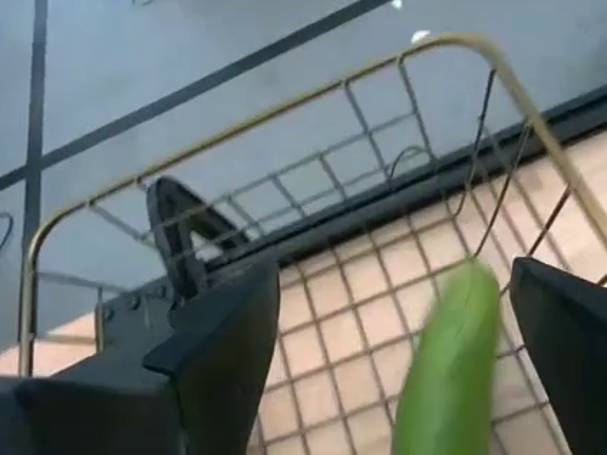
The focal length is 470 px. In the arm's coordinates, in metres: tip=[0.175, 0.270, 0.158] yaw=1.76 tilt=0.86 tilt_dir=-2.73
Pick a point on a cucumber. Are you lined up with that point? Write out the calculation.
Cucumber: at (446, 392)
Where the gripper would land if lowered straight down: (436, 356)
Offset right in the picture ≈ 0.003 m
Offset up in the picture ≈ -0.014 m
Picture right, in the arm's axes = (cos(yaw), sin(yaw)) = (cos(1.76), sin(1.76)) = (-0.188, 0.982)
Picture up, in the arm's axes = (-sin(yaw), cos(yaw)) = (-0.982, -0.188)
Move = offset right × picture right + offset up × picture up = 0.003 × (-0.188, 0.982) + (-0.014) × (-0.982, -0.188) = (0.013, 0.006) m
Goal = tip + move = (0.175, 0.270) + (0.013, 0.006) = (0.188, 0.276) m
Distance to move = √(0.013² + 0.006²) = 0.014 m
Lined up (within 0.02 m)? 0.014 < 0.02, so yes
